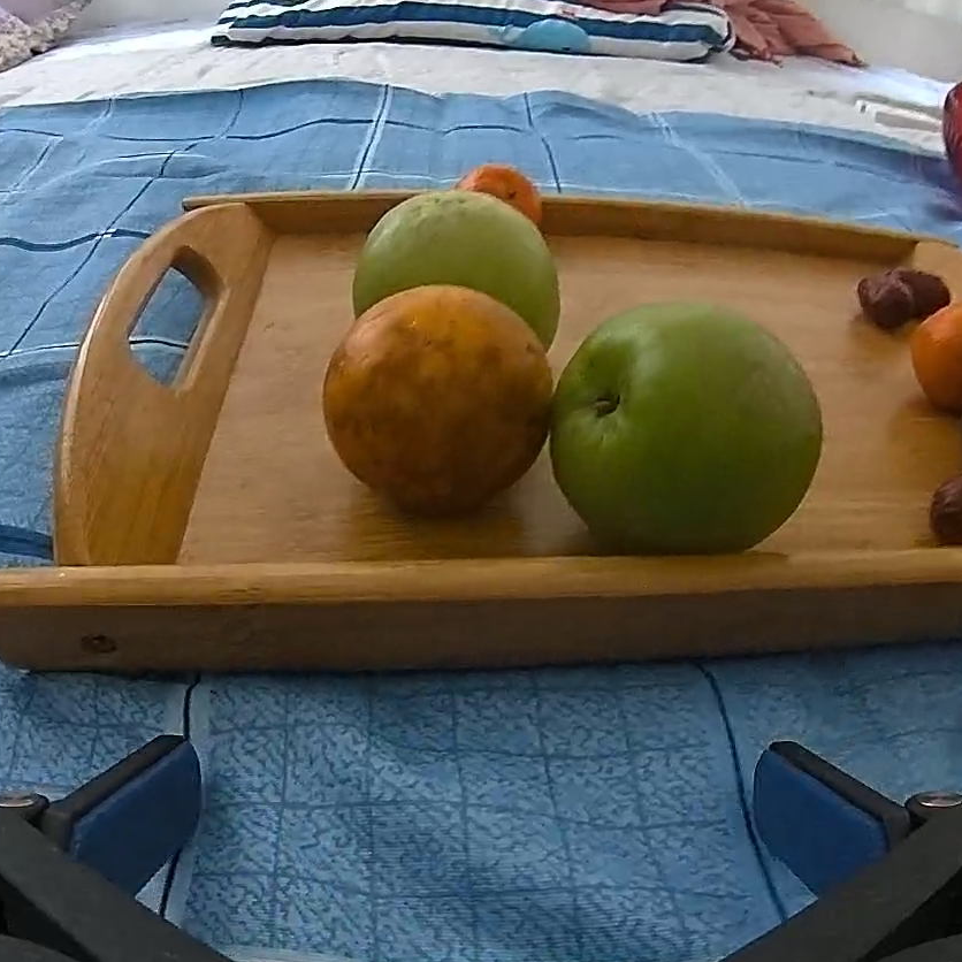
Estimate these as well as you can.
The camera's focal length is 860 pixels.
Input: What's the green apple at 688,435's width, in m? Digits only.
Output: 0.058
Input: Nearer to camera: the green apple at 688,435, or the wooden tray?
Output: green apple
